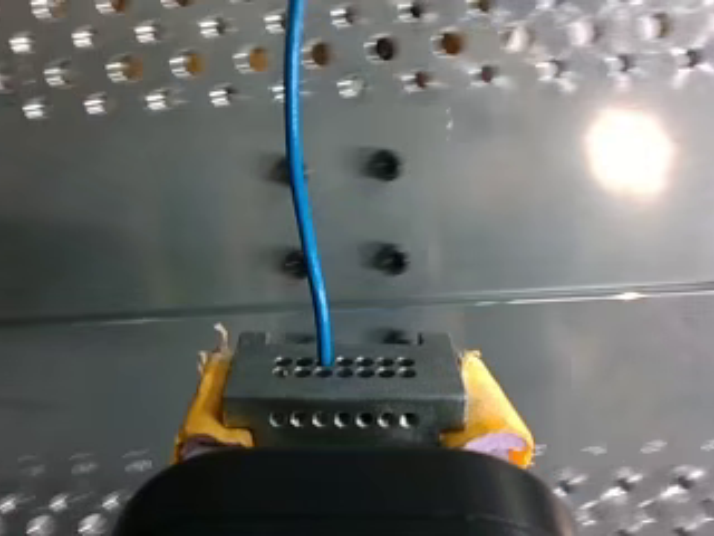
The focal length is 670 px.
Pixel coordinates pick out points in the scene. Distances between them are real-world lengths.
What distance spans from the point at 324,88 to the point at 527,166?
0.068m

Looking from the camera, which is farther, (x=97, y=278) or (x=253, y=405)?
(x=97, y=278)

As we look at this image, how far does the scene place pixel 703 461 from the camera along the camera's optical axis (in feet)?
0.760

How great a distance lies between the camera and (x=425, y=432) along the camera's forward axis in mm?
112

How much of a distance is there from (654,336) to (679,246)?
0.098ft

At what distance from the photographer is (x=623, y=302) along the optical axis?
221mm

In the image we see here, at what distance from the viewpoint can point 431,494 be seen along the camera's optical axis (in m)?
0.075

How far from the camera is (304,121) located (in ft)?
0.693

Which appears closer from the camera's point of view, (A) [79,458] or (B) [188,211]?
(B) [188,211]

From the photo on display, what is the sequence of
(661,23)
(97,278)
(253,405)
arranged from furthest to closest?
1. (97,278)
2. (661,23)
3. (253,405)

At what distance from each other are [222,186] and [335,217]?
3.8 centimetres

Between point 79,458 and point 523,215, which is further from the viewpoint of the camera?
point 79,458

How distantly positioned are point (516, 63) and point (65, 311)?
167mm

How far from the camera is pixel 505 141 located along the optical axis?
8.32 inches

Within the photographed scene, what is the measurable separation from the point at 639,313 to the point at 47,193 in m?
0.196

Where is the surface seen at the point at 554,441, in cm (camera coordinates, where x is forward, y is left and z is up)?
(23.2, -6.7, -5.9)

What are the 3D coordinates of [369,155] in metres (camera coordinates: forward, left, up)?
(0.213, -0.004, 0.036)

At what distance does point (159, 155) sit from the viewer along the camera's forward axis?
215mm

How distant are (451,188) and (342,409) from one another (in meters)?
0.119

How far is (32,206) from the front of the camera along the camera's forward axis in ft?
0.718

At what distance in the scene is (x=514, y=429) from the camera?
11.3cm

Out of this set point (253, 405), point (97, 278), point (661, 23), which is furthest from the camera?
point (97, 278)

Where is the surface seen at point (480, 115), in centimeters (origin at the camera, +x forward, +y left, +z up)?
(21.0, -3.8, 4.7)
